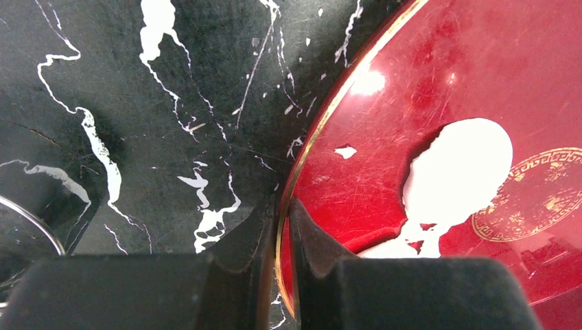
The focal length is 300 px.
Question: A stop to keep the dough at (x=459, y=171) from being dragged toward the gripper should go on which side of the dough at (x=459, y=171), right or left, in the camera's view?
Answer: Left.

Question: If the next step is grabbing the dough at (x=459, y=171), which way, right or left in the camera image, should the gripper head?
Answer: Right.

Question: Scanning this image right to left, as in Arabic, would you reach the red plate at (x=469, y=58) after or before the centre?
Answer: Before.

